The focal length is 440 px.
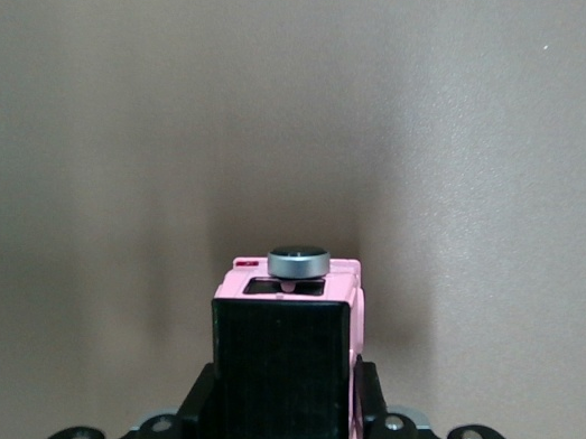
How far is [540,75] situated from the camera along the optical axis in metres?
0.160

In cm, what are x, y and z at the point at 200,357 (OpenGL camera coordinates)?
(-4.0, -6.1, -19.2)

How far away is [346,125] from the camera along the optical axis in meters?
0.173

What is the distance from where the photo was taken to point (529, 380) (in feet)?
0.560

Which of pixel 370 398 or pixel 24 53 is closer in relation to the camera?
pixel 370 398

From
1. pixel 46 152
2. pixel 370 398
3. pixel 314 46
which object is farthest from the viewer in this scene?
pixel 46 152

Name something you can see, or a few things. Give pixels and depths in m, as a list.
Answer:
- round silver knob (298, 262): 0.141 m

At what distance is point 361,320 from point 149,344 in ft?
0.313

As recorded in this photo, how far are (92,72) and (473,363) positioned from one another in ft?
0.657

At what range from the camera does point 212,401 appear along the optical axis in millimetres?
141

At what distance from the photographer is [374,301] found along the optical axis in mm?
178

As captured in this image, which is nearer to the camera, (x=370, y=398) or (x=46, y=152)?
(x=370, y=398)

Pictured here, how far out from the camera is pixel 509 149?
164 mm

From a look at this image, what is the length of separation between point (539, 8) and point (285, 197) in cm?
12.1

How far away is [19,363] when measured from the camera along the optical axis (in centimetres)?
20.5

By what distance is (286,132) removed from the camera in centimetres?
17.7

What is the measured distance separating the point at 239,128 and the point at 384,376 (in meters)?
0.120

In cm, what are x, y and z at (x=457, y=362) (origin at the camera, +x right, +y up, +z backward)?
(6.8, -5.9, -17.5)
